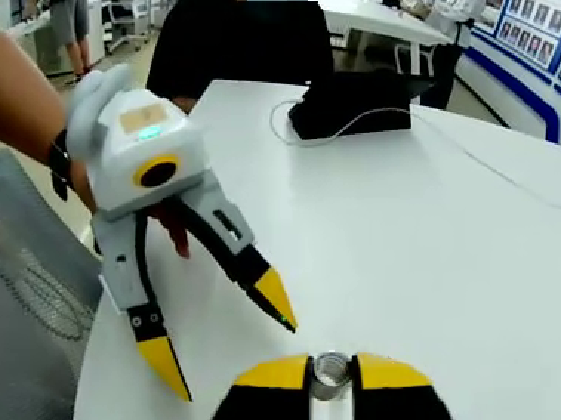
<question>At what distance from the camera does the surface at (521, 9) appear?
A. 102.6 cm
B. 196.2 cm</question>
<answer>B</answer>
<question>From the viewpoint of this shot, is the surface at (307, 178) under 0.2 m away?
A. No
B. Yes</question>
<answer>A</answer>
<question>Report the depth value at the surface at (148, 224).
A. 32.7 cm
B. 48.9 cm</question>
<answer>A</answer>
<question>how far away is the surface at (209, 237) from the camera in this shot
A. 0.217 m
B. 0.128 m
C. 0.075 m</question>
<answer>A</answer>
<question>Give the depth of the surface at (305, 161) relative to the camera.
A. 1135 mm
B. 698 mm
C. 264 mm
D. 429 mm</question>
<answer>D</answer>
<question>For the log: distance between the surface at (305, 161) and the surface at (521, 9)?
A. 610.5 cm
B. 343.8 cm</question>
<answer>B</answer>
